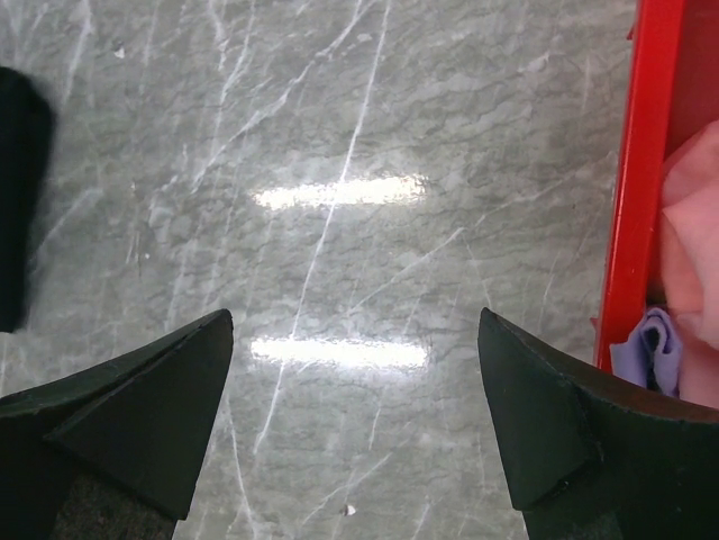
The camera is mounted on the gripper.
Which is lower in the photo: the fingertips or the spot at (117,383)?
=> the spot at (117,383)
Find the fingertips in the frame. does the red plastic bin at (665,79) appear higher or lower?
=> higher
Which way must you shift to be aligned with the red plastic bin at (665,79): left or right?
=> right
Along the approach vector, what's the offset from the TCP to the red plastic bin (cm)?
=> 7.4 cm
